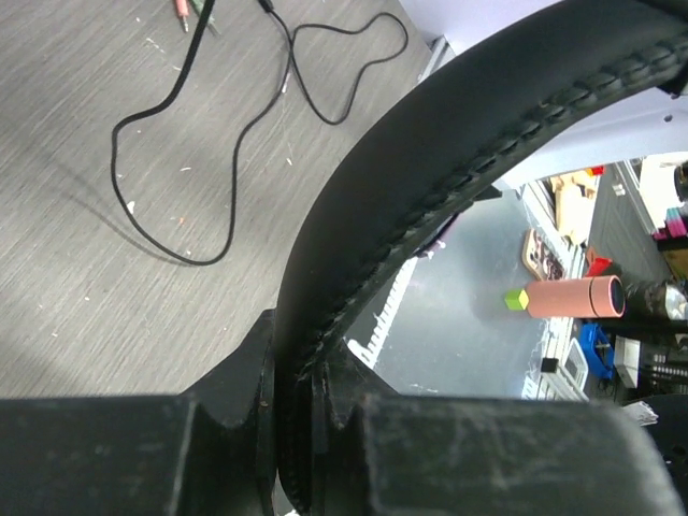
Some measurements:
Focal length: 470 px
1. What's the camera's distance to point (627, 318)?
approximately 3.175 m
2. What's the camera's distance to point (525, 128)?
approximately 0.075 m
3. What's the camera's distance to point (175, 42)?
approximately 0.422 m
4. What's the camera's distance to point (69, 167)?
approximately 0.344 m
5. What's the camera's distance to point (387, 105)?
approximately 0.638 m
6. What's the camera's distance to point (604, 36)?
approximately 0.072 m
